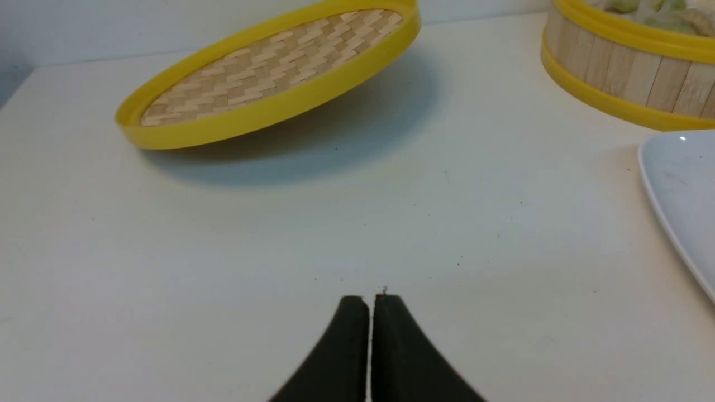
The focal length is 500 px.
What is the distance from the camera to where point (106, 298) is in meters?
0.297

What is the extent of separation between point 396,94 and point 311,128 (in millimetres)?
85

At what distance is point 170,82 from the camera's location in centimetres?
46.4

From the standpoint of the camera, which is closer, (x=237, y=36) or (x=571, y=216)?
(x=571, y=216)

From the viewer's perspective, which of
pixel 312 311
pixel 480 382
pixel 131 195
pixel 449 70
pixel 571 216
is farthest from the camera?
pixel 449 70

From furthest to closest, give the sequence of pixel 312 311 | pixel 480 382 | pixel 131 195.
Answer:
pixel 131 195 → pixel 312 311 → pixel 480 382

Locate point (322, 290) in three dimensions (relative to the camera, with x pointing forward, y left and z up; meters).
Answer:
(0.288, 0.022, -0.047)

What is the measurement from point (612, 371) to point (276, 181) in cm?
23.9

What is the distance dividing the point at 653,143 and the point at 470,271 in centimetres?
15.2

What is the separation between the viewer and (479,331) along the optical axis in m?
0.262

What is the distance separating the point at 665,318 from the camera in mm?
260

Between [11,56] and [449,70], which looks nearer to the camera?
[449,70]

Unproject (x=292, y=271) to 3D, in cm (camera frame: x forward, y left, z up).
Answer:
(30.0, 4.0, -3.8)

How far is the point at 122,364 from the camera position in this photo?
0.864ft

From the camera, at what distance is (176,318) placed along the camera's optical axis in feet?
0.926

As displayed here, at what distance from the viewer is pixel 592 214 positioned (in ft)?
1.042

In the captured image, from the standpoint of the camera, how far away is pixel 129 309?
289 mm

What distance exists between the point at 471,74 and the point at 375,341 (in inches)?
15.88

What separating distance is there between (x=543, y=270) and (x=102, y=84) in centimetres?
45.0

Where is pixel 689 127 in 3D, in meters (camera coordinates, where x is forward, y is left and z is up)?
(0.363, -0.236, 0.058)

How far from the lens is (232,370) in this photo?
25.6cm

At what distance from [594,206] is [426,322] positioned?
141mm

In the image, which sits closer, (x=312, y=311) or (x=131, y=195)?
(x=312, y=311)
